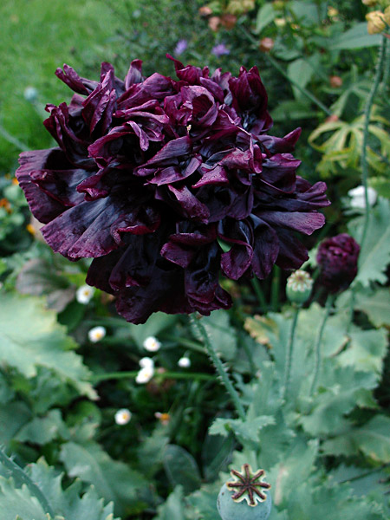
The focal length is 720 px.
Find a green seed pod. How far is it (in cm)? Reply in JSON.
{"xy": [299, 287], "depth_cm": 35.2}
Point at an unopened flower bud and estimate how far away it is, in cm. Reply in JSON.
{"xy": [338, 262], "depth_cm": 36.3}
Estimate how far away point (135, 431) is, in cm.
48.6
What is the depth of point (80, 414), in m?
0.471
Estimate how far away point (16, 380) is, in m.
0.441
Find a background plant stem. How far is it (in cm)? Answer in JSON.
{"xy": [319, 342], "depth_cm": 37.4}
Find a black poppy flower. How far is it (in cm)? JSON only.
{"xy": [170, 186], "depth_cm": 26.4}
